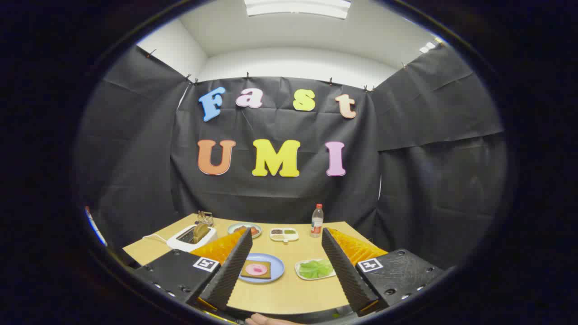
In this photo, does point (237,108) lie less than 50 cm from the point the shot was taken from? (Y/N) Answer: N
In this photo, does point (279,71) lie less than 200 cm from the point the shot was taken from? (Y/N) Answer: Y
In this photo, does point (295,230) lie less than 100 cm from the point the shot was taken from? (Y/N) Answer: Y
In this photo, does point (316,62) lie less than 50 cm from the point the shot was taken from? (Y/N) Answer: N
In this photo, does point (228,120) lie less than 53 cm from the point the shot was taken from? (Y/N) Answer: N
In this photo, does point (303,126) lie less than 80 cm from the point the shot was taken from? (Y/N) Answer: N
